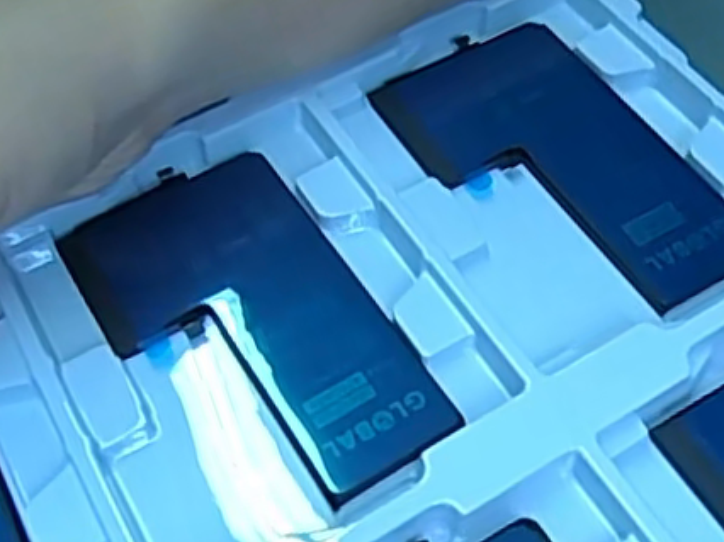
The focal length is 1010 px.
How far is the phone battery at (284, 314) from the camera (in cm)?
27.2
